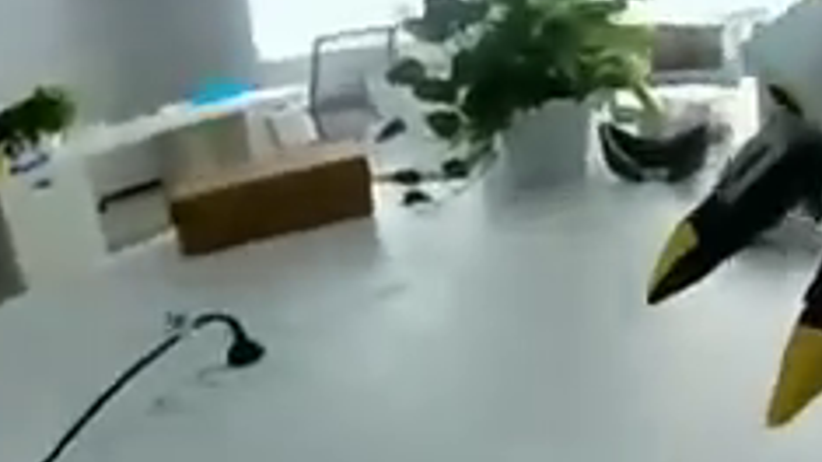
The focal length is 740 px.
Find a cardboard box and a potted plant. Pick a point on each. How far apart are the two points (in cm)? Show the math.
Cardboard box: at (316, 187), depth ≈ 106.8 cm
Potted plant: at (533, 47), depth ≈ 103.0 cm
Difference across the image ≈ 38.2 cm
Depth difference = 106.8 - 103.0 = 3.8 cm
Total distance = √(difference across the image² + depth difference²) = √(38.2² + 3.8²) = 38.4 cm
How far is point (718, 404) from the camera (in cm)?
51.3
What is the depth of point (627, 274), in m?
0.754
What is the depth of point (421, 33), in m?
1.114
